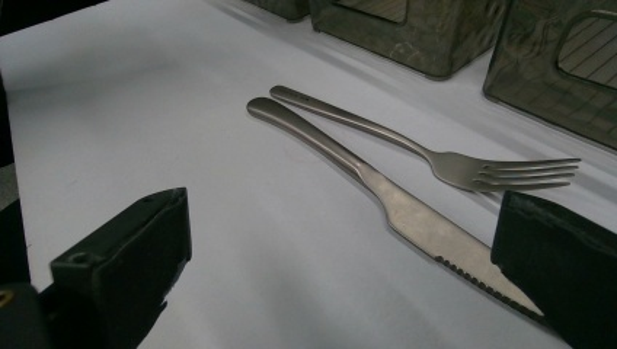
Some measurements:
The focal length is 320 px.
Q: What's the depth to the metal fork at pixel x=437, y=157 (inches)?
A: 6.9 inches
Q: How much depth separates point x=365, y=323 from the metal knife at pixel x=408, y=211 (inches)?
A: 1.1 inches
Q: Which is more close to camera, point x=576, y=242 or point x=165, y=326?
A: point x=576, y=242
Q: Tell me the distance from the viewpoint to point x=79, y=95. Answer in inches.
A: 11.5 inches
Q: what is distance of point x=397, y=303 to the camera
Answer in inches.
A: 5.1 inches
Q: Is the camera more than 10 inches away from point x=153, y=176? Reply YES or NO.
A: NO
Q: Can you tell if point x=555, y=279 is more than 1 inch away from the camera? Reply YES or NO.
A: YES
